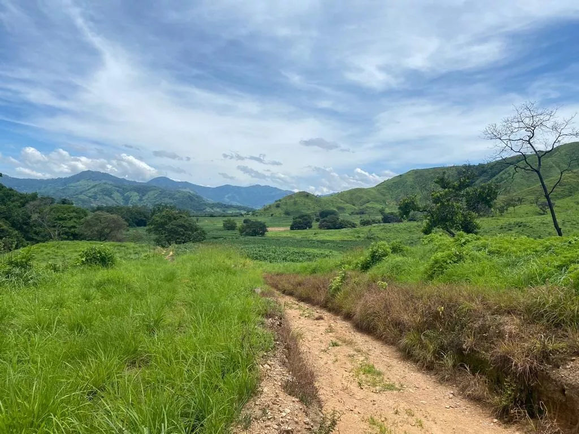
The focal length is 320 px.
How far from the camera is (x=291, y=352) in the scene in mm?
5730

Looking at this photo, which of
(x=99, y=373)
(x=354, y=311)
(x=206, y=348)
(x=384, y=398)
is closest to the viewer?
(x=99, y=373)

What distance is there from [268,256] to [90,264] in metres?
34.8

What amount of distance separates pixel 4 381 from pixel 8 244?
52.5 feet

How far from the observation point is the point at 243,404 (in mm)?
3695

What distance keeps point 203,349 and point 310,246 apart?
63564 mm

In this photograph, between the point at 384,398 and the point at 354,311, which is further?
the point at 354,311

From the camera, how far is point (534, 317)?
17.3 feet

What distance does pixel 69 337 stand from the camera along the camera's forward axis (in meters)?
4.89

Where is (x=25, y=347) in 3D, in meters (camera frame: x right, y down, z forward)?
(-3.68, 1.83, 4.45)

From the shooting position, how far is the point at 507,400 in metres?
4.78

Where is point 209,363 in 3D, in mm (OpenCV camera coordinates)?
(-1043, 1905, 4156)

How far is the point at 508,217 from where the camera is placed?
49.7 metres

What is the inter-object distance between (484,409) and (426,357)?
1492 millimetres

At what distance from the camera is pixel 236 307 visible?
6.39 metres

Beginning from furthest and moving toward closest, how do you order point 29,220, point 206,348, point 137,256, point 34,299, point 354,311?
point 29,220 > point 137,256 > point 354,311 > point 34,299 > point 206,348

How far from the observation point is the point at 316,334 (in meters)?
8.65

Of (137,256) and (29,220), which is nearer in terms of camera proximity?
(137,256)

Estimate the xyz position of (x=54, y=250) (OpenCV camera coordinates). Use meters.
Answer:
(-21.40, 3.01, 29.05)

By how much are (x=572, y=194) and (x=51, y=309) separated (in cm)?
8033

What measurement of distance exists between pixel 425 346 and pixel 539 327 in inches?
84.7

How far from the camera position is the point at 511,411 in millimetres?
4664

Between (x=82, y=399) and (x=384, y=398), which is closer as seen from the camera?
(x=82, y=399)
